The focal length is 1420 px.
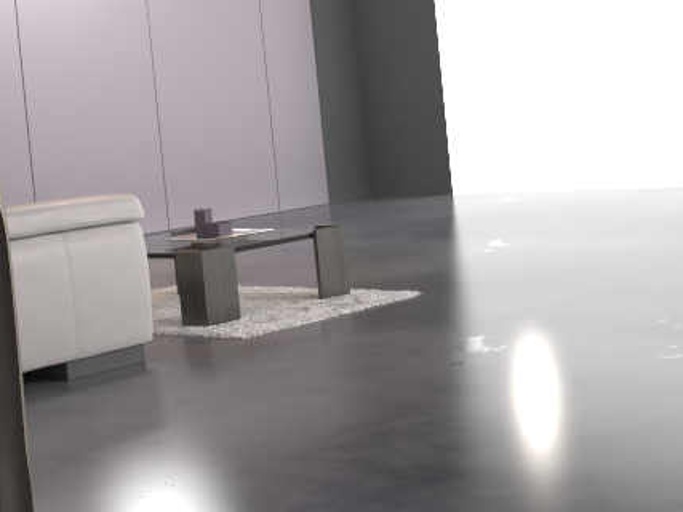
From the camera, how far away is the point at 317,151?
1079 cm

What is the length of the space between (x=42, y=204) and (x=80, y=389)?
575mm

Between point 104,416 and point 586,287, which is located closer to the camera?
point 104,416

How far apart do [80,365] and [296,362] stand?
67cm

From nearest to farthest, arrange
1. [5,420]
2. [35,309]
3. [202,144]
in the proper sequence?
[5,420] → [35,309] → [202,144]

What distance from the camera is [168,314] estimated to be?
18.3 ft

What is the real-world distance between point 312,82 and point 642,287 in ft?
19.8

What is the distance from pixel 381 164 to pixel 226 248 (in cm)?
601

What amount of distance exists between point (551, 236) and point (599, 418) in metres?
3.89

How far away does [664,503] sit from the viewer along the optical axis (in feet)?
8.24

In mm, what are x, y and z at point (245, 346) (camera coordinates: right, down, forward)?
(-306, 288, 4696)

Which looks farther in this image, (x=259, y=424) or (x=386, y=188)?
(x=386, y=188)

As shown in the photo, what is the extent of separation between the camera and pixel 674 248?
19.7 feet

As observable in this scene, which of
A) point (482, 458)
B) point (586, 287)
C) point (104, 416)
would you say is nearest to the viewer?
point (482, 458)

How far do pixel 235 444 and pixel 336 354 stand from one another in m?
1.05

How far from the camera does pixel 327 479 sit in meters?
2.95

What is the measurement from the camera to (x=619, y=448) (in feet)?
9.53

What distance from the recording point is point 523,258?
245 inches

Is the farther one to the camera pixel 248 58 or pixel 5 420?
pixel 248 58

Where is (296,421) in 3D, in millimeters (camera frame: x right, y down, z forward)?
(-104, 396, 3505)

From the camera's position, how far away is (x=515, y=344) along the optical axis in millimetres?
4184

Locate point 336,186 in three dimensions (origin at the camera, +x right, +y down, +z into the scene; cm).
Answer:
(-3, -54, 1096)

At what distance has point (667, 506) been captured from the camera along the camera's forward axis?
2.49 metres
